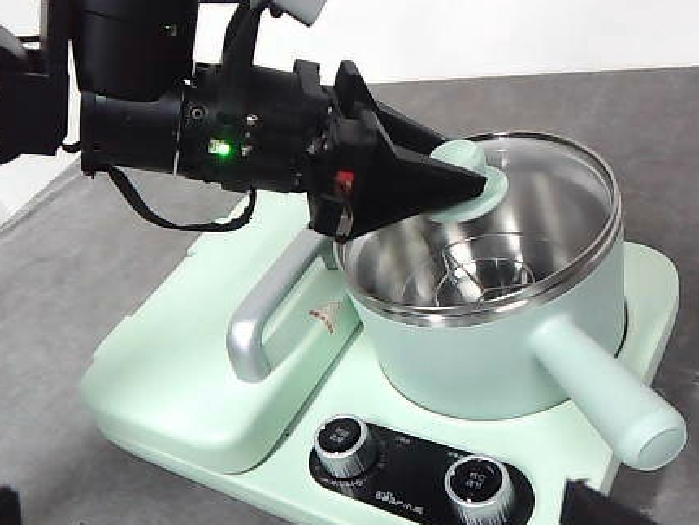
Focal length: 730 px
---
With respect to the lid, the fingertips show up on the left side of the frame.
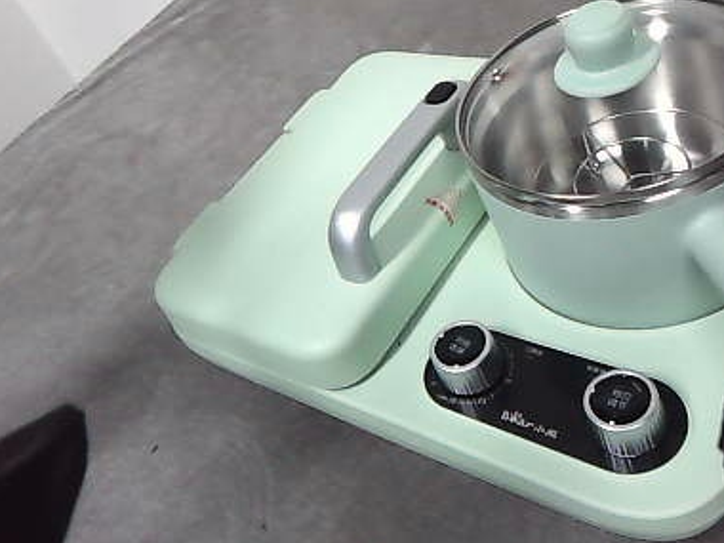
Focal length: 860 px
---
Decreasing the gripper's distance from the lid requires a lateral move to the right.
